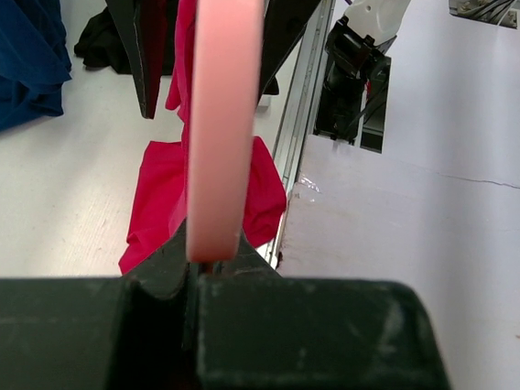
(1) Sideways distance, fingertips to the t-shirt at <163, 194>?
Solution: Probably 0.093m to the left.
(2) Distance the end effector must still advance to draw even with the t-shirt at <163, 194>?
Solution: Approximately 0.236m.
